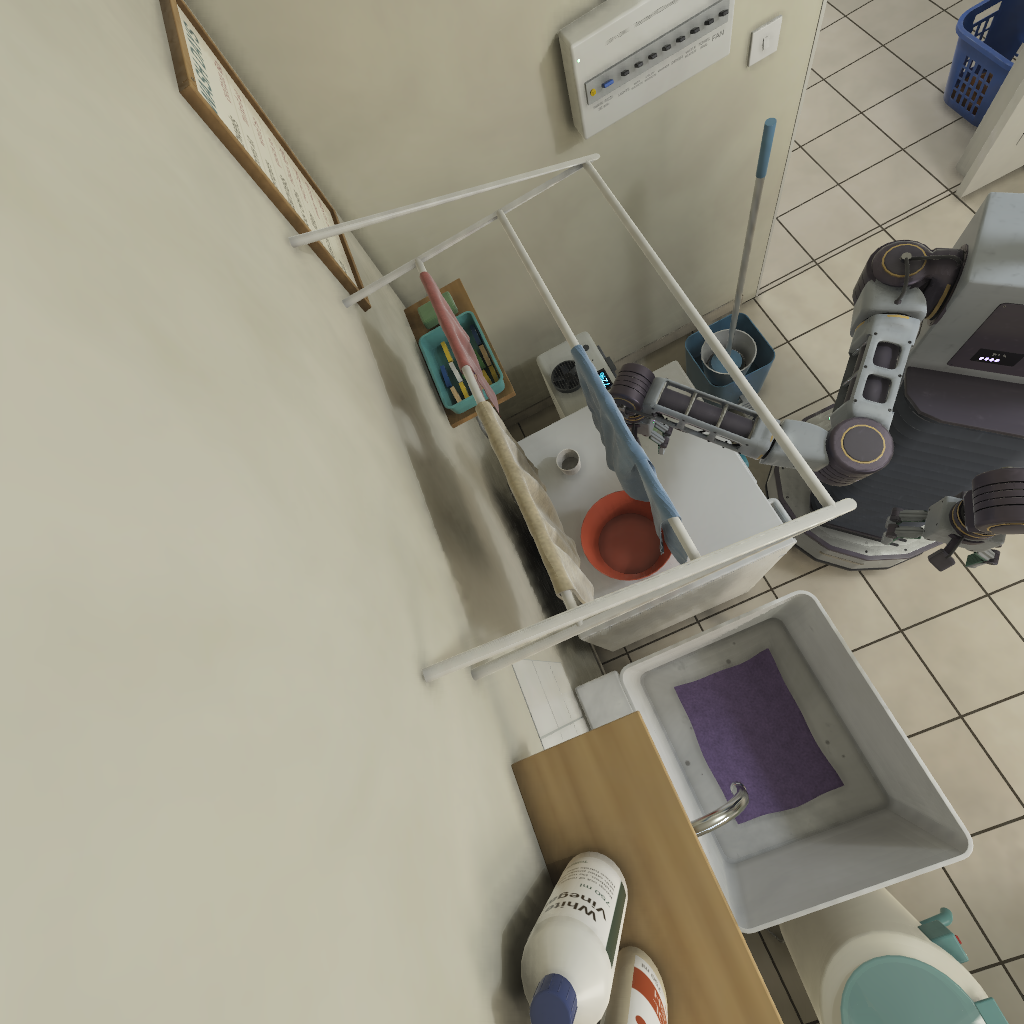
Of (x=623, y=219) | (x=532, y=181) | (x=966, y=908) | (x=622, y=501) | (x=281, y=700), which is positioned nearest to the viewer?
(x=281, y=700)

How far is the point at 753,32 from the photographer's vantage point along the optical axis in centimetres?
130.9

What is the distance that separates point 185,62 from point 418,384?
676mm

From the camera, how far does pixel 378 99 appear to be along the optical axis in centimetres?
113.9

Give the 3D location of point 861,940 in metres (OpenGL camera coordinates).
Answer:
(0.799, -0.979, -1.167)

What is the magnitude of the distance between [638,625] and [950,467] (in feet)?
2.792

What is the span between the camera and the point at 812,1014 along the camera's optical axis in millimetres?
1597

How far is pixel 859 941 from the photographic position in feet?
3.829

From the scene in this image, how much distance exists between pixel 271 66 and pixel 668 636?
6.697 ft

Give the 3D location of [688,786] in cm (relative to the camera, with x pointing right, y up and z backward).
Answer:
(47.9, -74.5, -138.6)

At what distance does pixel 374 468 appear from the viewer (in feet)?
2.305

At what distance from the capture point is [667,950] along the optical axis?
1.838 feet

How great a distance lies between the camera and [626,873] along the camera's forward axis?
59.1 cm

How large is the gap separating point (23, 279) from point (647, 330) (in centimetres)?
225.5

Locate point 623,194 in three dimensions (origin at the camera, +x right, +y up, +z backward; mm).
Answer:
(349, 994, -1598)

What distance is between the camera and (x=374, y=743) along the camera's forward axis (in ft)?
1.348

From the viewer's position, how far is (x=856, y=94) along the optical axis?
98.59 inches

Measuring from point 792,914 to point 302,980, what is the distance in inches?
45.41

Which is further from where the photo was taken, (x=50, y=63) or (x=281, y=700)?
(x=50, y=63)

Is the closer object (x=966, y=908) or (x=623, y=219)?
(x=623, y=219)

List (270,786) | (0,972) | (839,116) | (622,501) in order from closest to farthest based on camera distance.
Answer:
(0,972)
(270,786)
(622,501)
(839,116)

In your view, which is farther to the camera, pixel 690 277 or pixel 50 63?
pixel 690 277

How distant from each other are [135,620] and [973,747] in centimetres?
232.4
